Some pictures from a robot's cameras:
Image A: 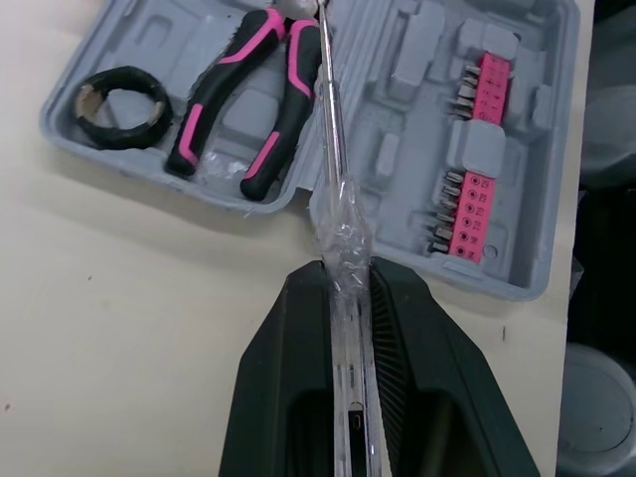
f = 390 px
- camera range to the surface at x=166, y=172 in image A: 18 centimetres
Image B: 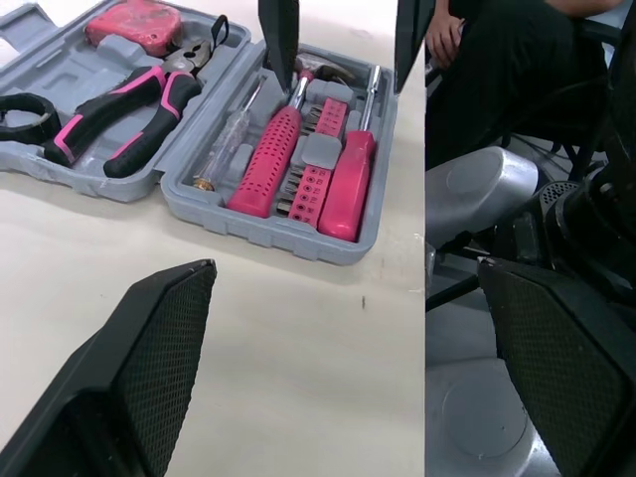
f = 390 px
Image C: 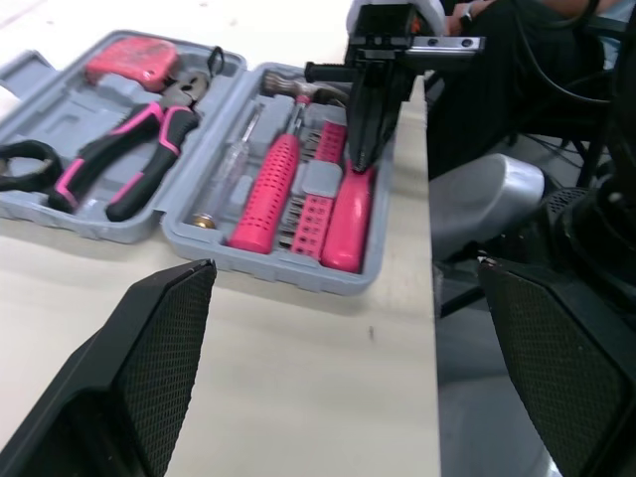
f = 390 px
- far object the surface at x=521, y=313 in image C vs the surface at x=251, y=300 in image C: the surface at x=251, y=300 in image C
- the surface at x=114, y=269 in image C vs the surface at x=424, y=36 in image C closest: the surface at x=114, y=269 in image C
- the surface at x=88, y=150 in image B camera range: 22 centimetres
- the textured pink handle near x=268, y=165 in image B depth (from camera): 23 centimetres
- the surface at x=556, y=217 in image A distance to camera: 19 centimetres
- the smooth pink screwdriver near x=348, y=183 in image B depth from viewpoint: 23 centimetres
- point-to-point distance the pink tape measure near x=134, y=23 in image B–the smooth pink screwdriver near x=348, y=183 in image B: 22 centimetres
